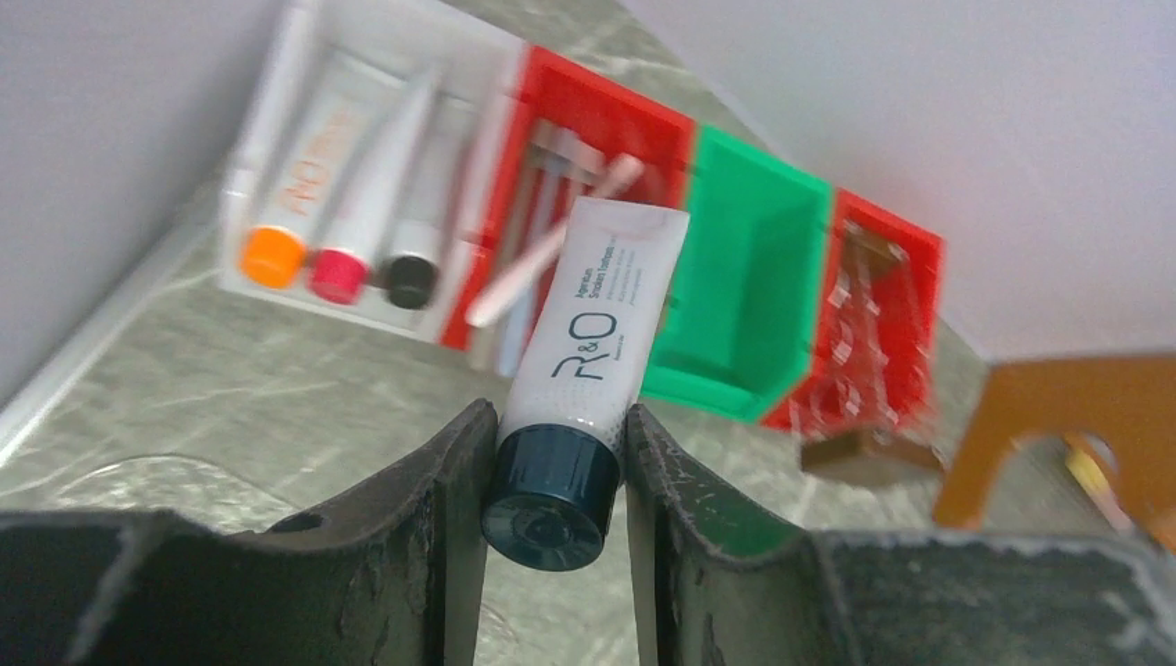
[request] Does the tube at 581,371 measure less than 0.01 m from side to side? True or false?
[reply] false
